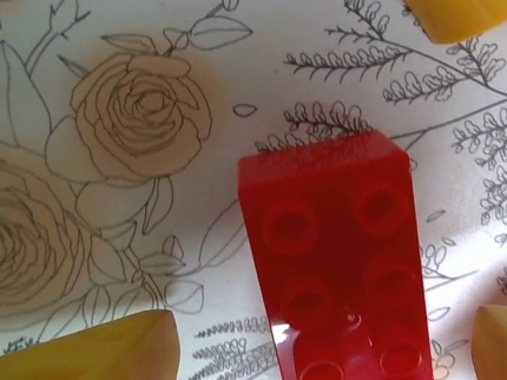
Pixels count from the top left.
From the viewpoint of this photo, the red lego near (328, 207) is 3.3 inches away.
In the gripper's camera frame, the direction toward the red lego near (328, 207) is up.
